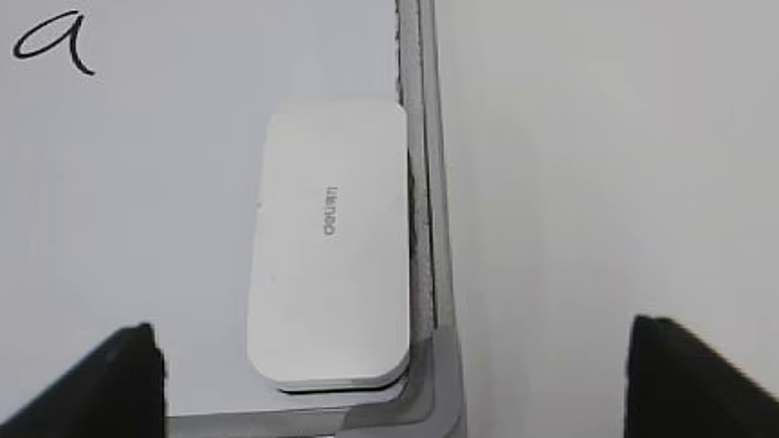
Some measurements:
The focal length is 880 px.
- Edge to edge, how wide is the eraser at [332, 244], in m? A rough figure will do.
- roughly 0.06 m
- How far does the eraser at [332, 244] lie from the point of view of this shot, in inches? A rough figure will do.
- 14 in, roughly.
